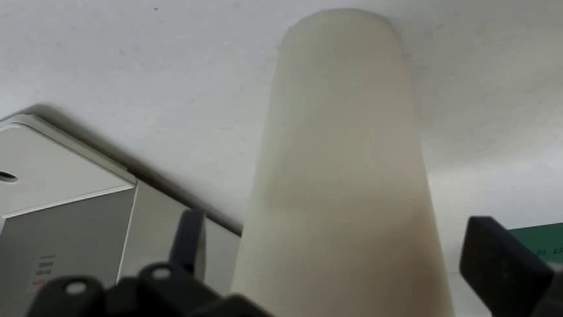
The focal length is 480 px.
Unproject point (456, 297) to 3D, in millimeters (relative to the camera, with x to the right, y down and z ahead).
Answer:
(199, 159, 557)

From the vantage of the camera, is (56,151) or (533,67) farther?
(56,151)

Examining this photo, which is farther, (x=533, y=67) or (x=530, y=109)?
(x=530, y=109)

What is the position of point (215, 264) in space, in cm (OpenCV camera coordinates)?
(-5.9, 9.5, 42.0)

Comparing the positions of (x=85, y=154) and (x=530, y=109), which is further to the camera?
(x=85, y=154)

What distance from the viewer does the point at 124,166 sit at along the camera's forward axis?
0.374m

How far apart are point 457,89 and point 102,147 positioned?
9.55 inches

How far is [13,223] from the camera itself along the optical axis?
0.432 m

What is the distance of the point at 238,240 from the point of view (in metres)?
0.456

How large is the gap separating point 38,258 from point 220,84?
236 mm

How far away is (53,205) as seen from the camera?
0.403 meters

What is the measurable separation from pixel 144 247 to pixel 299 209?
0.731ft

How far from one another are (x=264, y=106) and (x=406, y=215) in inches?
5.84

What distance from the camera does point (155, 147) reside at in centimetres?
34.6

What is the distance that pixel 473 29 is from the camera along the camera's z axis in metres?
0.228

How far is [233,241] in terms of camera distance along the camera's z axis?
45.0 cm

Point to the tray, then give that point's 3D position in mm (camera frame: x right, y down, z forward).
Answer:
(23, 169), at (-193, 8, 346)

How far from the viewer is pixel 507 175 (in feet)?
1.142
